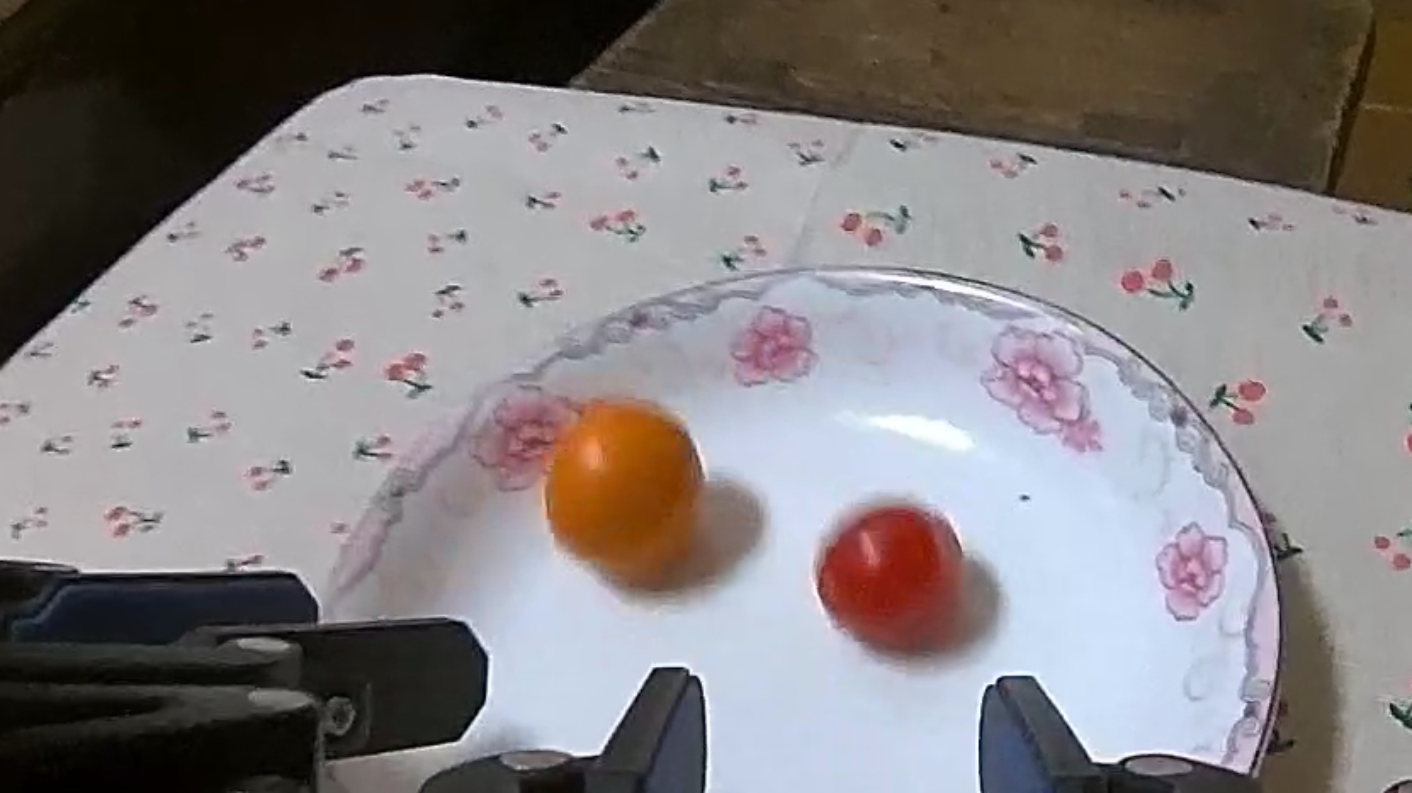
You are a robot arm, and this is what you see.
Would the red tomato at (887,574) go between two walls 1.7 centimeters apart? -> nope
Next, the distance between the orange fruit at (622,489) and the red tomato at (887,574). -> Estimated: 6 centimeters.
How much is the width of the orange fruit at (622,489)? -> I'd estimate 3 centimeters.
